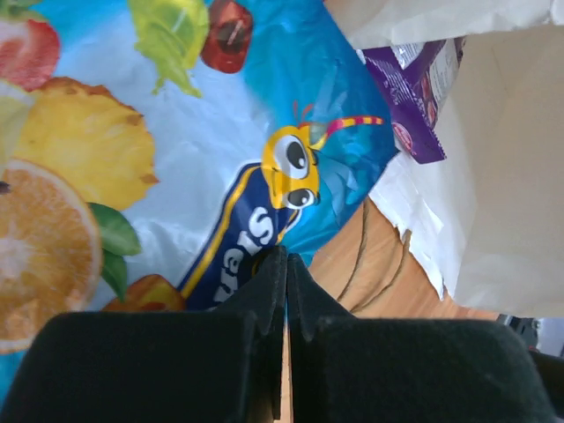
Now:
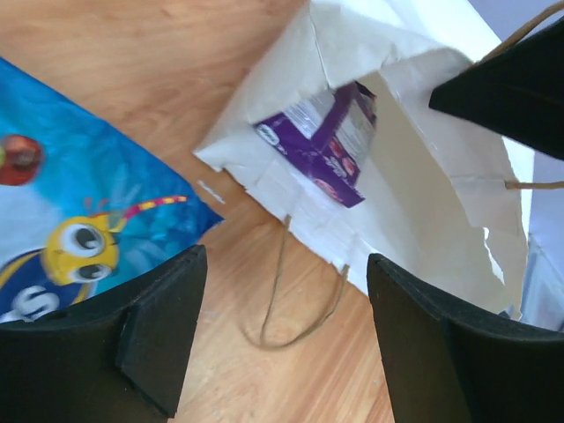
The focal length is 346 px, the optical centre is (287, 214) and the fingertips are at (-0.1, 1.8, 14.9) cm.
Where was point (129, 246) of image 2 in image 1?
[328, 169]
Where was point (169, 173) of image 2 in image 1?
[371, 86]
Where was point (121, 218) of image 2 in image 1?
[323, 132]
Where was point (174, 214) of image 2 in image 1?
[370, 138]
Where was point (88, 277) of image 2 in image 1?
[298, 203]
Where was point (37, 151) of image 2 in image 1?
[249, 27]
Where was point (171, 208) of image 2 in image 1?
[368, 130]
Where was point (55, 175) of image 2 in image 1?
[264, 65]
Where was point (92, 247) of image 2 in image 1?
[302, 166]
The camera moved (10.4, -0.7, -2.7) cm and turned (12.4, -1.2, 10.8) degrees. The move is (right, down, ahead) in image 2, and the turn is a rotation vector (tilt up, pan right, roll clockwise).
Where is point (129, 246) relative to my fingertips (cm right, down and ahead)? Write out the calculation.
In image 1: (328, 169)
Lens distortion: small
With the camera's turn undone = (328, 169) rotated by (-12.4, 1.2, -10.8) degrees = (333, 236)
Disparity in x = 333 - 129 = 204 px
Pixels from centre = 333 - 287 = 46 px
Depth = (focal length · move right - pixels from centre · move ahead) / disparity = (346 · 10.4 - 46 · (-2.7)) / 204 = (3598.4 - (-124.2)) / 204 = 3722.6 / 204 = 18.2 cm
Right of the camera = (x - centre x) · depth / focal length = (129 - 287) · 18.2 / 346 = -8.3 cm
Down from the camera = (y - centre y) · depth / focal length = (246 - 214) · 18.2 / 346 = 1.7 cm
Offset = (right, down, depth) - fingertips = (-8.3, 1.7, 18.2) - (-0.1, 1.8, 14.9) = (-8.2, -0.1, 3.3) cm
Between the fingers? no
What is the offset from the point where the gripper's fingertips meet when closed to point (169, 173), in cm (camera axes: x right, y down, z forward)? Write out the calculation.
In image 1: (371, 86)
Lens distortion: small
With the camera's turn undone = (371, 86) rotated by (-12.4, 1.2, -10.8) degrees = (356, 152)
Disparity in x = 356 - 169 = 187 px
Pixels from centre = 356 - 287 = 69 px
Depth = (focal length · move right - pixels from centre · move ahead) / disparity = (346 · 10.4 - 69 · (-2.7)) / 187 = (3598.4 - (-186.3)) / 187 = 3784.7 / 187 = 20.2 cm
Right of the camera = (x - centre x) · depth / focal length = (169 - 287) · 20.2 / 346 = -6.9 cm
Down from the camera = (y - centre y) · depth / focal length = (173 - 214) · 20.2 / 346 = -2.4 cm
Offset = (right, down, depth) - fingertips = (-6.9, -2.4, 20.2) - (-0.1, 1.8, 14.9) = (-6.8, -4.2, 5.3) cm
Between the fingers? no
